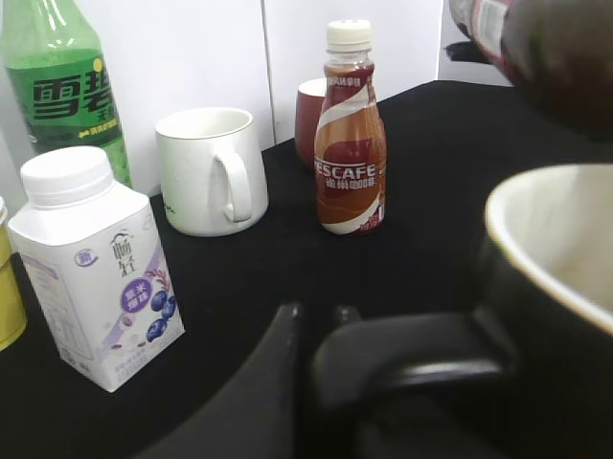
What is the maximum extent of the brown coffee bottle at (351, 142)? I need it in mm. I make the brown coffee bottle at (351, 142) about 158mm.
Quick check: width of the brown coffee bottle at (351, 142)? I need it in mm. I'd estimate 51mm.
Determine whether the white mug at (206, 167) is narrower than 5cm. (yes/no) no
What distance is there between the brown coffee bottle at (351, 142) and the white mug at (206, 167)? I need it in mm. Roughly 115mm.
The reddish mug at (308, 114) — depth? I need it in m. It's about 0.483m away.
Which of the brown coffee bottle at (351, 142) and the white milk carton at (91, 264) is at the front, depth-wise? Closer: the white milk carton
